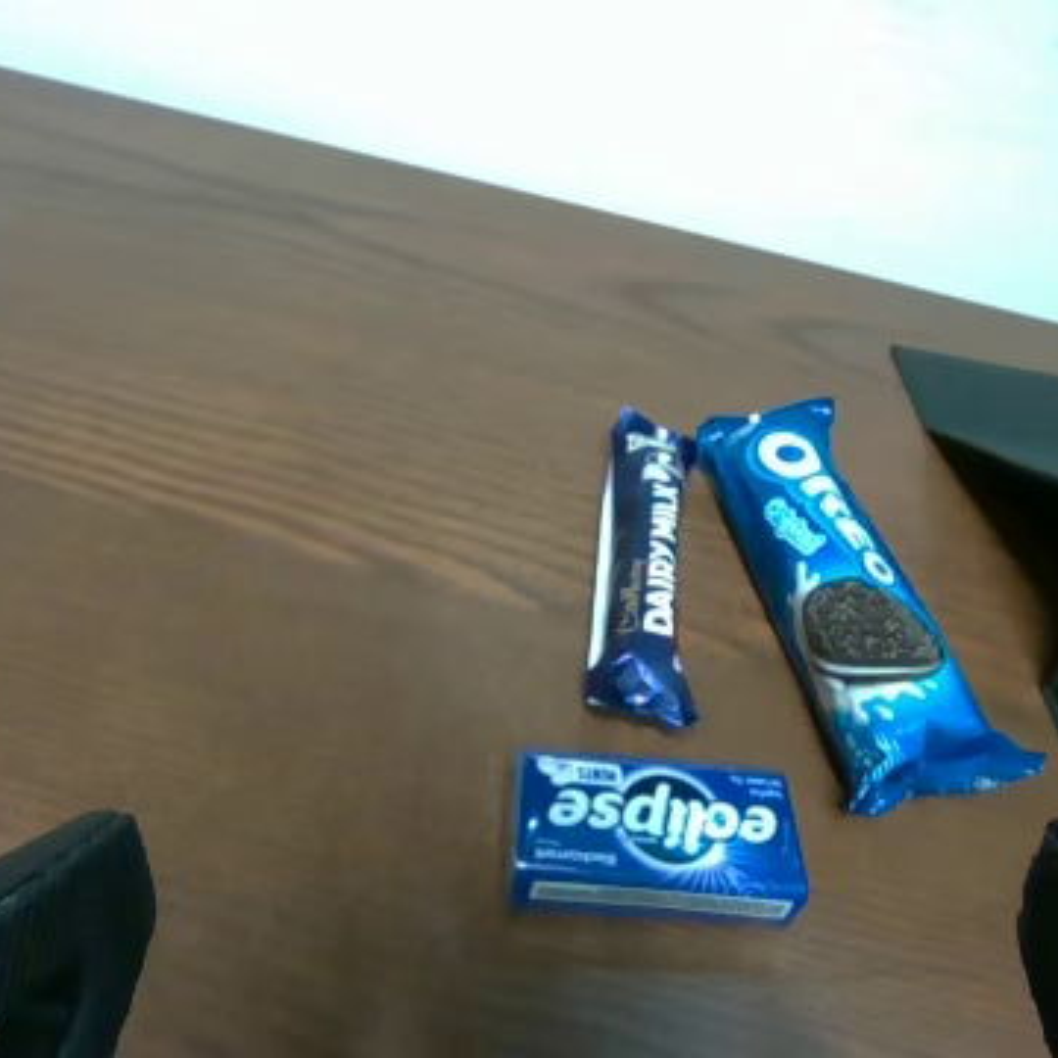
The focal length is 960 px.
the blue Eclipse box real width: 39 millimeters
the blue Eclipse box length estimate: 75 millimeters
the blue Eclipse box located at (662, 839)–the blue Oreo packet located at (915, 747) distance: 79 millimeters
